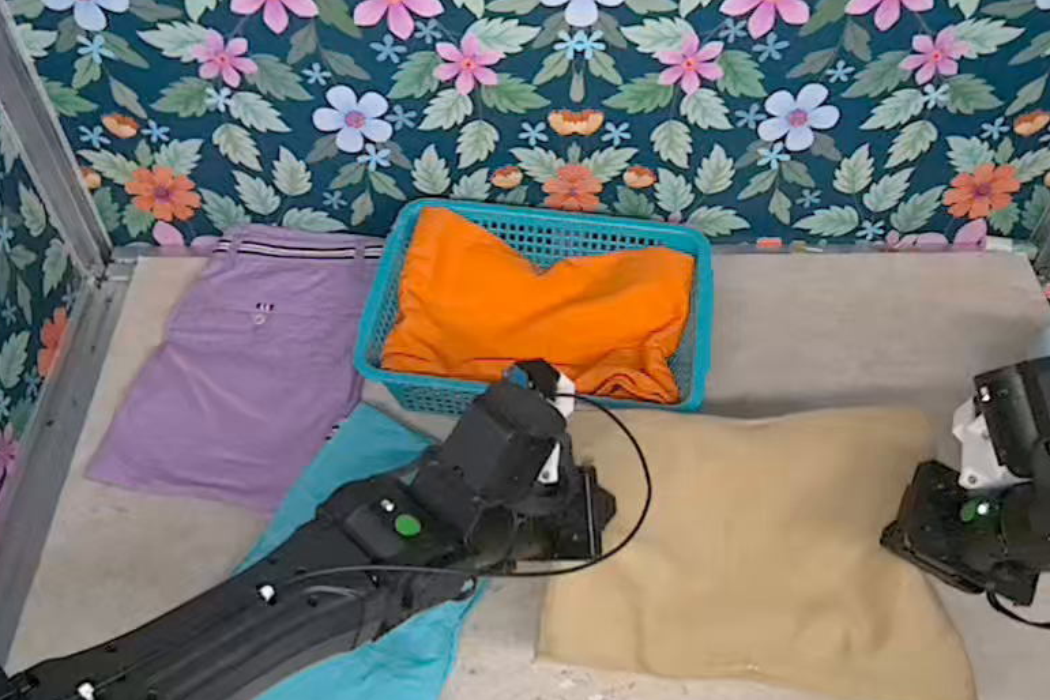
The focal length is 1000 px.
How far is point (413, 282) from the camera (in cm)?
108.3
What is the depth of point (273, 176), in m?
1.185
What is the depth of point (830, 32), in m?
1.043
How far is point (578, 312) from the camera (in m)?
1.109
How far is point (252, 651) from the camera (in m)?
0.496
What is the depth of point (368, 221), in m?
1.232
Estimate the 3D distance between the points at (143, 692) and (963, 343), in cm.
97.7
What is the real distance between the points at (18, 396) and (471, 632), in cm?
58.8
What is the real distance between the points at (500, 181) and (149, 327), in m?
0.443
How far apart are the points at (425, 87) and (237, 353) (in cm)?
36.0
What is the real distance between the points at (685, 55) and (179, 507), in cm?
71.5
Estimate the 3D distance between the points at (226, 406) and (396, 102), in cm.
38.2
